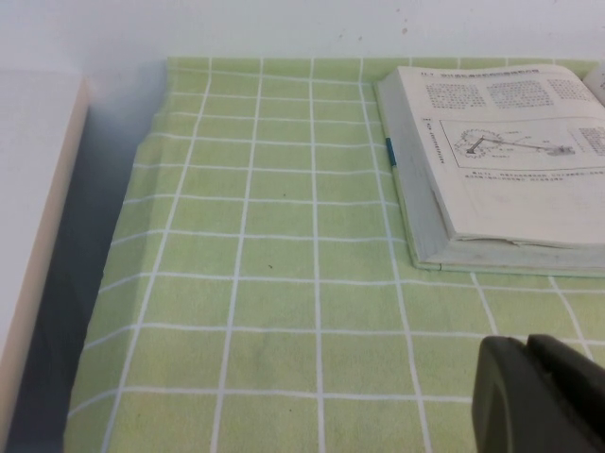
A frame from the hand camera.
Prompt: what depth is the point at (77, 169) at
(in cm)
Response: 62.8

Prompt: what depth is the book at (501, 159) at
(in cm)
Response: 42.9

Prompt: what depth is the pale block at (33, 235) at
(in cm)
Response: 38.2

Prompt: what depth is the point at (353, 383) at
(in cm)
Response: 29.1

Prompt: what depth is the point at (143, 361) at
(in cm)
Response: 29.5

Prompt: what depth is the point at (487, 200) at
(in cm)
Response: 38.2

Prompt: Which is more close to camera, the point at (592, 261) or the point at (18, 62)?
Response: point at (592, 261)

